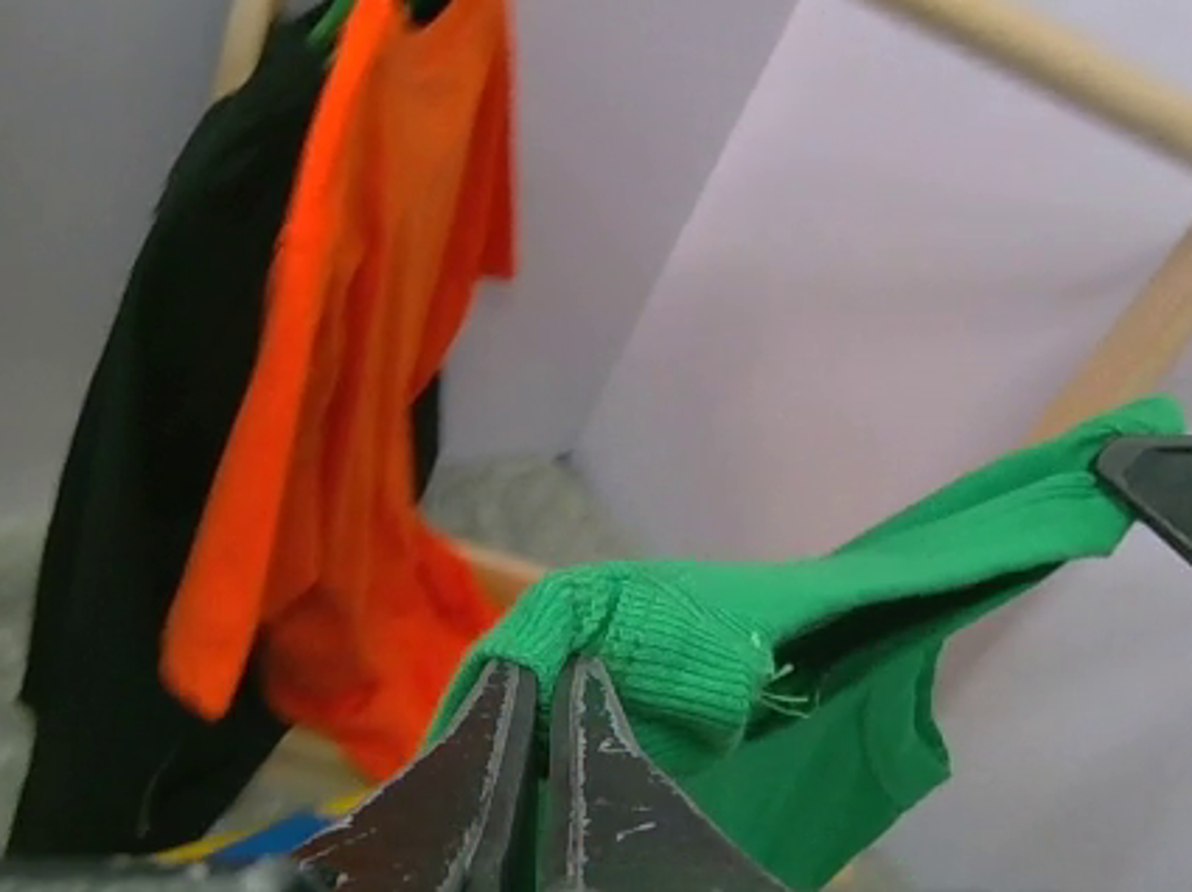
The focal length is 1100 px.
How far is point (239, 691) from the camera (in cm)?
65.2
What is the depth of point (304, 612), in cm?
61.6
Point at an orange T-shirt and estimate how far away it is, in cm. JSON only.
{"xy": [315, 565], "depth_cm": 57.8}
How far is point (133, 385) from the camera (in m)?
0.428
